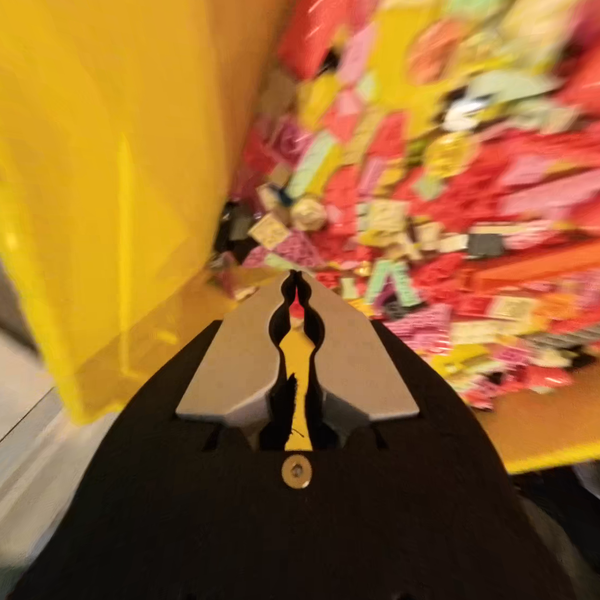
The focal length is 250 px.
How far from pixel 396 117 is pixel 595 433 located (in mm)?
225

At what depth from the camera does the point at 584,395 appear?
0.170 metres

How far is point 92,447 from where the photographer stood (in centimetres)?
181.9

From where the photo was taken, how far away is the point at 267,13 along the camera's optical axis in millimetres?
76

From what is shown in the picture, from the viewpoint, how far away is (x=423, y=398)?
0.069 meters

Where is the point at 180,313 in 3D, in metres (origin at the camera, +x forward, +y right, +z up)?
(0.150, -0.071, -0.008)

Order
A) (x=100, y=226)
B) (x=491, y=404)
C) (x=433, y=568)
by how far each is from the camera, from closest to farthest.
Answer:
1. (x=433, y=568)
2. (x=100, y=226)
3. (x=491, y=404)

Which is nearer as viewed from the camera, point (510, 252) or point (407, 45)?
point (407, 45)

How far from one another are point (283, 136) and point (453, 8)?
6.7 centimetres

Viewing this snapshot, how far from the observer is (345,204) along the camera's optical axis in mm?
123

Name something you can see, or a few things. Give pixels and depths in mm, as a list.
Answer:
- yellow bin (113, 162): 57 mm

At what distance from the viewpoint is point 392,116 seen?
0.101 metres

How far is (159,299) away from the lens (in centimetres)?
12.4

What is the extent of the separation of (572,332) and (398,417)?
17.1cm

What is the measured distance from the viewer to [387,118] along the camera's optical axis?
0.333ft

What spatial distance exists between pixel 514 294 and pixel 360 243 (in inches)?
3.41

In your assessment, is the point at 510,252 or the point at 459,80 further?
the point at 510,252

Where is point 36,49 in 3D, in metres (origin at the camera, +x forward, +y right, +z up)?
(0.035, -0.036, 0.034)
